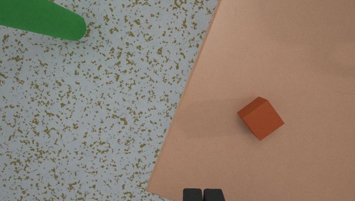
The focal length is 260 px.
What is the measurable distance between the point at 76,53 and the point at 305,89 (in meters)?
0.804

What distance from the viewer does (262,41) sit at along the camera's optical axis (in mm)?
249

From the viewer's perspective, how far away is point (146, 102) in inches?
35.89

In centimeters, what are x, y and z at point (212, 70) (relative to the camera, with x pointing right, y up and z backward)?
(3.4, 2.9, -25.3)

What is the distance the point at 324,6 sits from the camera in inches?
9.61

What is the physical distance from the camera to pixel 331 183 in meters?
0.267

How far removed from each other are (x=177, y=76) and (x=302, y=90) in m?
0.659

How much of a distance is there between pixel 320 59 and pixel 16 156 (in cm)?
102.6

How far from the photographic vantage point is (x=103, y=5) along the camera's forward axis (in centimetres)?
87.1

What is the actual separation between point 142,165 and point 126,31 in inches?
18.55

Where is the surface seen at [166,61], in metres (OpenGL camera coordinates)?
(-0.037, 0.132, -0.892)

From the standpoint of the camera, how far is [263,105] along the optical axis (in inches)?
9.07

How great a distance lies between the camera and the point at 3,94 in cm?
91.5

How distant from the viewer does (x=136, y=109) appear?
3.005 feet

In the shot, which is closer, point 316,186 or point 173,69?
point 316,186

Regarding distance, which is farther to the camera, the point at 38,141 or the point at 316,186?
the point at 38,141
